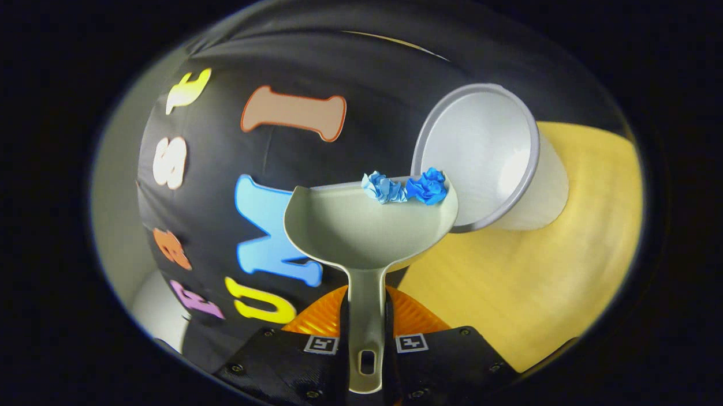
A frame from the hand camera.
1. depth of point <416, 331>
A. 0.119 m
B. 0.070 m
B
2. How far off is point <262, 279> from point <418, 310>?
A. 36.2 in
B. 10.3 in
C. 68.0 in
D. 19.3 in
D
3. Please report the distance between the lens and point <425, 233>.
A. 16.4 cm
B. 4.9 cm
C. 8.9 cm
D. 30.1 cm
A
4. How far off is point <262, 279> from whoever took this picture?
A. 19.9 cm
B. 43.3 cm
B
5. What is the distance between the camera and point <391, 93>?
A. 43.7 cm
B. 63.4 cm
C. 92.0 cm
A
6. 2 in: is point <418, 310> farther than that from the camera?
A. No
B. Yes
B
